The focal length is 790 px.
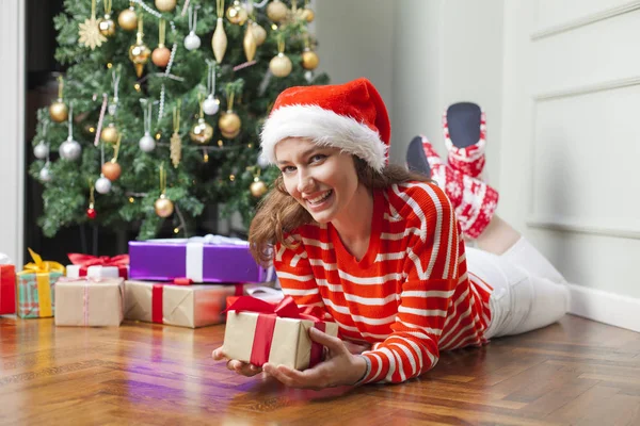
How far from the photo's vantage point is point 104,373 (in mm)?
1658

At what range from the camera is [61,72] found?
3.28m

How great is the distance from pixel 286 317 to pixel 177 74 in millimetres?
1555

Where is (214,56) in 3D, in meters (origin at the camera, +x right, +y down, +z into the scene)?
(-0.38, -0.56, 2.85)

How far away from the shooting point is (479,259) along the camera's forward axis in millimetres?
2170

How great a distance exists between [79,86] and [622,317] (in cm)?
197

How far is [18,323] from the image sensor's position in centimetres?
231

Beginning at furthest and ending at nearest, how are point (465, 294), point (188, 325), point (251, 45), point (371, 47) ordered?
point (371, 47) → point (251, 45) → point (188, 325) → point (465, 294)

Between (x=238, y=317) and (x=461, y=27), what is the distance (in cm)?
208

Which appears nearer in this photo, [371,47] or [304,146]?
[304,146]

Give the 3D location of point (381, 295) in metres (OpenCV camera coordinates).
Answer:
(0.13, 0.17, 1.67)

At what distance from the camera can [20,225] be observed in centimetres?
312

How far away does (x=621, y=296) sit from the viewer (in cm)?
249

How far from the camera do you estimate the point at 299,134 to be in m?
1.48

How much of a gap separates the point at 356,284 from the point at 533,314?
0.81 metres

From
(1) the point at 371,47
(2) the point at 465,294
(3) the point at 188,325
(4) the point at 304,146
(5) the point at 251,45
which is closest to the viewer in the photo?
(4) the point at 304,146

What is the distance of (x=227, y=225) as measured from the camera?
355 cm

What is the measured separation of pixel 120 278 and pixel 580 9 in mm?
1763

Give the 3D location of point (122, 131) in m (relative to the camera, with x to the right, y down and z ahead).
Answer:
(-0.67, -0.28, 2.69)

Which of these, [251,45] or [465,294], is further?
[251,45]

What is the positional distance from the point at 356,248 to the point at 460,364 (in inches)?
15.1

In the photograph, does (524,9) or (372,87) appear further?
(524,9)

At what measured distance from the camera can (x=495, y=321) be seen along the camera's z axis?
6.81 feet
